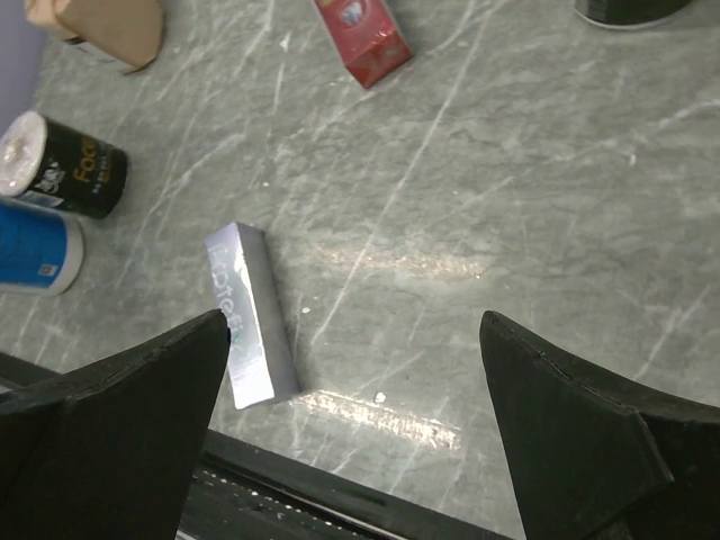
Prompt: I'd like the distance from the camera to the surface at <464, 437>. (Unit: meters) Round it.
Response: 0.33

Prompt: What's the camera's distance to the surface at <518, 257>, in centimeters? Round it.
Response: 34

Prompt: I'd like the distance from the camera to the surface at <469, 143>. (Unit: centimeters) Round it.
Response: 37

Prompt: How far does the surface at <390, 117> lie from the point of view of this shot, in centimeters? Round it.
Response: 41

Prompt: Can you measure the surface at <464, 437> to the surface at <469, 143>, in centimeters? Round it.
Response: 24

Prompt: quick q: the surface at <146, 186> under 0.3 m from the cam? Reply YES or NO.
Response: NO

